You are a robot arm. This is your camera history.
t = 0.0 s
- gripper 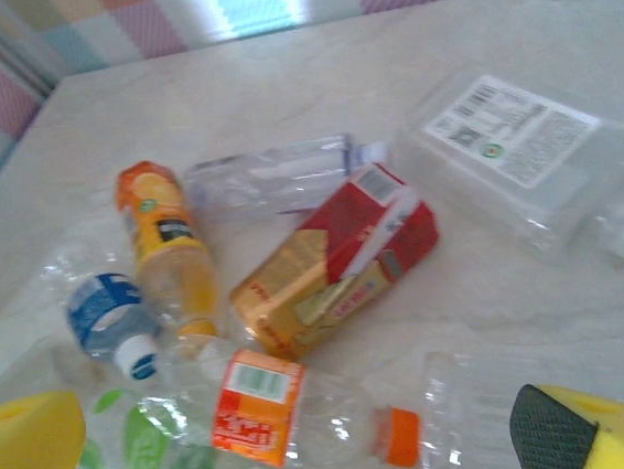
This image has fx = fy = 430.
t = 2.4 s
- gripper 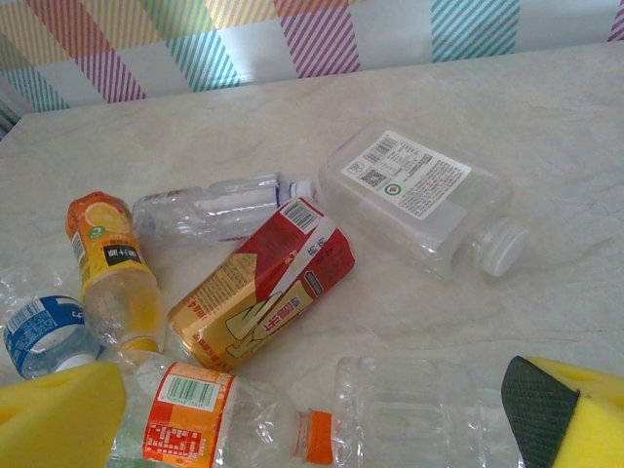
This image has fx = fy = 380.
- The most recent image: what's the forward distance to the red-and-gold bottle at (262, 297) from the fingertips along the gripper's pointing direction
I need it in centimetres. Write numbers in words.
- Fifteen centimetres.
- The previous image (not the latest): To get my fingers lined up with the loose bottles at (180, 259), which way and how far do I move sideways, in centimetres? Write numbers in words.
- Left: nine centimetres.
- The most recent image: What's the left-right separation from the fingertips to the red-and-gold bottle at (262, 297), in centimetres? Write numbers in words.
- Left: three centimetres.
